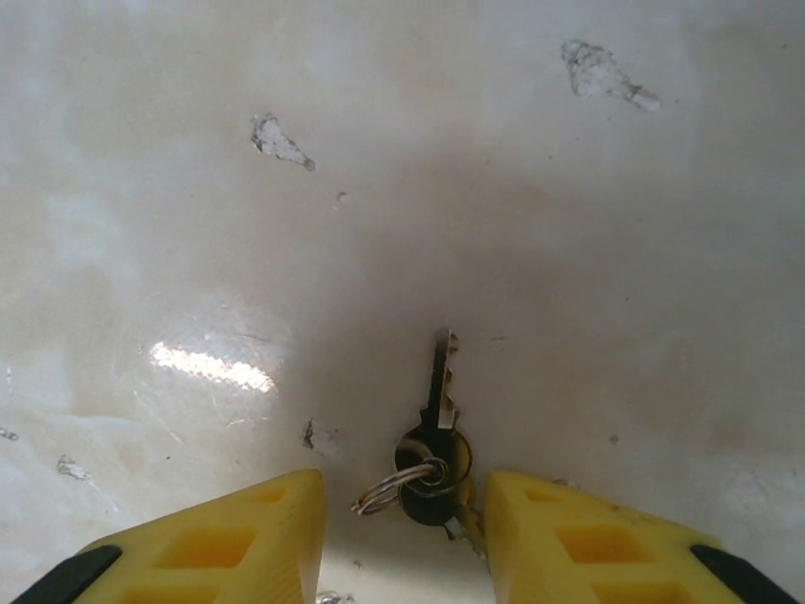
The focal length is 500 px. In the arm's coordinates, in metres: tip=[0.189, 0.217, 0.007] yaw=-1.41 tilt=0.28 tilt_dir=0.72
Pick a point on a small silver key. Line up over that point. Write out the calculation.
Small silver key: at (439, 384)
Going straight down, the gripper lands at: (406, 494)
Gap right in the image ≈ 0.006 m
Gap up in the image ≈ 0.022 m
Image right, in the arm's axes = (cos(yaw), sin(yaw)) = (cos(-1.41), sin(-1.41)) = (0.160, -0.987)
Image up, in the arm's axes = (-sin(yaw), cos(yaw)) = (0.987, 0.160)
Move = gap right × image right + gap up × image up = 0.006 × (0.160, -0.987) + 0.022 × (0.987, 0.160) = (0.023, -0.002) m
New position = tip + move = (0.189, 0.217) + (0.023, -0.002) = (0.212, 0.215) m
Distance to move = √(0.023² + (-0.002)²) = 0.023 m
Lined up before moving (within 0.02 m)? 0.023 ≥ 0.02, so no
